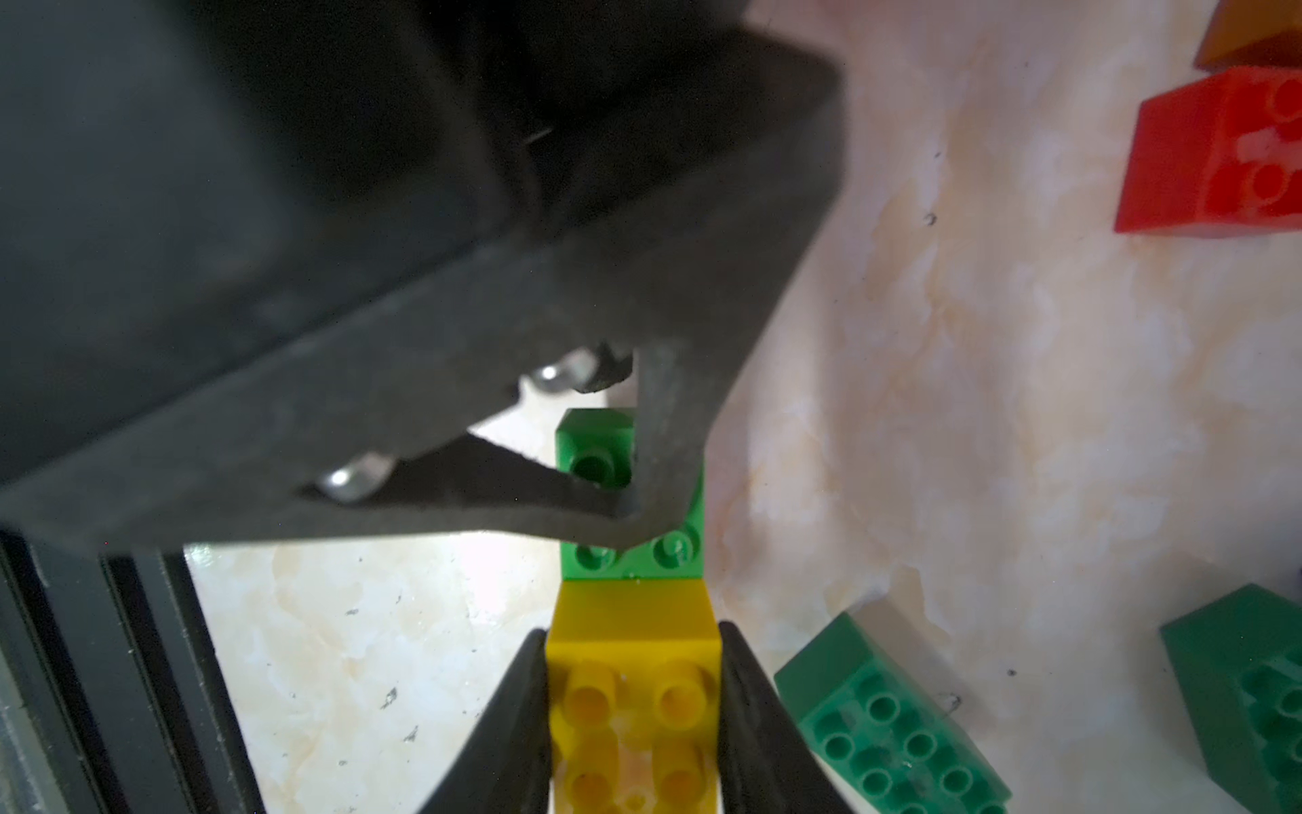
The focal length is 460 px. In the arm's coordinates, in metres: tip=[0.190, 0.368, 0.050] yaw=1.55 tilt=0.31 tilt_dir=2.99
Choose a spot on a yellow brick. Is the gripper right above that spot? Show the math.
Yellow brick: at (635, 648)
Going straight down, the gripper lands at: (641, 657)
Offset right in the image ≈ -0.002 m
Offset up in the image ≈ 0.011 m
Image right, in the arm's axes = (cos(yaw), sin(yaw)) = (cos(1.55), sin(1.55)) = (0.021, 1.000)
Image up, in the arm's axes = (-sin(yaw), cos(yaw)) = (-1.000, 0.021)
Move = offset right · image right + offset up · image up = -0.002 · (0.021, 1.000) + 0.011 · (-1.000, 0.021) = (-0.011, -0.002) m
Goal = tip + move = (0.190, 0.368) + (-0.011, -0.002) = (0.179, 0.366) m
Length of the move = √((-0.011)² + (-0.002)²) = 0.011 m
Lined up (within 0.02 m)? 0.011 < 0.02, so yes
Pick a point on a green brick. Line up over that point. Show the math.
Green brick: at (870, 722)
Going straight down, the gripper lands at: (641, 657)
Offset right in the image ≈ 0.065 m
Offset up in the image ≈ -0.039 m
Image right, in the arm's axes = (cos(yaw), sin(yaw)) = (cos(1.55), sin(1.55)) = (0.021, 1.000)
Image up, in the arm's axes = (-sin(yaw), cos(yaw)) = (-1.000, 0.021)
Move = offset right · image right + offset up · image up = 0.065 · (0.021, 1.000) + (-0.039) · (-1.000, 0.021) = (0.040, 0.064) m
Goal = tip + move = (0.190, 0.368) + (0.040, 0.064) = (0.230, 0.432) m
Length of the move = √(0.040² + 0.064²) = 0.075 m
Lined up already (within 0.02 m)? 0.075 ≥ 0.02, so no
